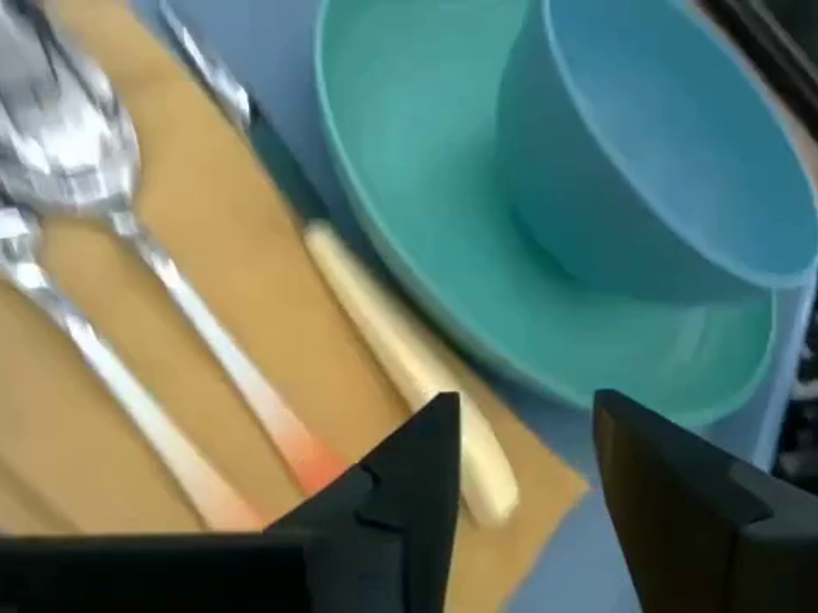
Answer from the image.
Quick one: tapping the cream-handled knife near (401, 360) to move it nearer the spoon near (84, 155). right or left side, as seen in the image? Right.
For a person facing the camera, which one is on their left, the spoon near (84, 155) or the cream-handled knife near (401, 360)? The cream-handled knife.
